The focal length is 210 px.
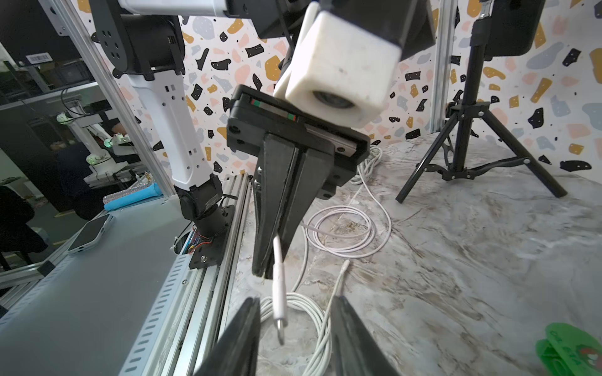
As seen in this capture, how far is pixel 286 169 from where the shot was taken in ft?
0.42

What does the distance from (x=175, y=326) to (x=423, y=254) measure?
0.42 m

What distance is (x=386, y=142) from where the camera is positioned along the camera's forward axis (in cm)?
80.3

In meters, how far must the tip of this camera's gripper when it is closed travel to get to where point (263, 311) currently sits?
0.26

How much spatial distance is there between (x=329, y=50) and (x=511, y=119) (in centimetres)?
72.6

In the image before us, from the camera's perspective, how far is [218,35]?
2.014ft

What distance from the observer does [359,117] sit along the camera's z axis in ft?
0.25

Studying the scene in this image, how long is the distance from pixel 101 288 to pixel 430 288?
641mm

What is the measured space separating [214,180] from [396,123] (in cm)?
66.0

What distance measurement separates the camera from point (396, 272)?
1.105 feet

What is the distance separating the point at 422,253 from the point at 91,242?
0.83 meters

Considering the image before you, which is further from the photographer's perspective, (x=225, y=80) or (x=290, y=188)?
(x=225, y=80)

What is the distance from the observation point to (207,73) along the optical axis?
2.145 feet

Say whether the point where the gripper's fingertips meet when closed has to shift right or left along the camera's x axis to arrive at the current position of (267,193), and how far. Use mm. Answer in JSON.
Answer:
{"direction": "left", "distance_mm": 18}

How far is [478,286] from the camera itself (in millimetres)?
292

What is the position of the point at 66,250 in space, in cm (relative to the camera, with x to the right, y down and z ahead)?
(-67.3, 17.4, 61.7)

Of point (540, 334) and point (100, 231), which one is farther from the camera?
point (100, 231)

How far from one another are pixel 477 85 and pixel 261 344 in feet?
1.80

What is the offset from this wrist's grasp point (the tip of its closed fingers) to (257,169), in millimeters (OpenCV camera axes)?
(-31, -63, 68)

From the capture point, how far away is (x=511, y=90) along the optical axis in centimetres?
51.9

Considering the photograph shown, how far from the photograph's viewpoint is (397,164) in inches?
23.89

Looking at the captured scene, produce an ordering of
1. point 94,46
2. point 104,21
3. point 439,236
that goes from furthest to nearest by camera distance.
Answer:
point 94,46, point 439,236, point 104,21

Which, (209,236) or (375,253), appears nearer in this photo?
(375,253)

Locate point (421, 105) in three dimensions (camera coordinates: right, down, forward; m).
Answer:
(0.443, -0.268, 0.749)

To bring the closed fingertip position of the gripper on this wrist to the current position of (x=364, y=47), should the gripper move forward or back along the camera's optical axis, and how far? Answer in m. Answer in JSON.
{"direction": "back", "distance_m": 0.031}

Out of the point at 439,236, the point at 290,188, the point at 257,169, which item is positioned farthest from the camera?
the point at 439,236

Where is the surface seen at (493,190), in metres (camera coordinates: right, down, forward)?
(0.408, 0.006, 0.436)
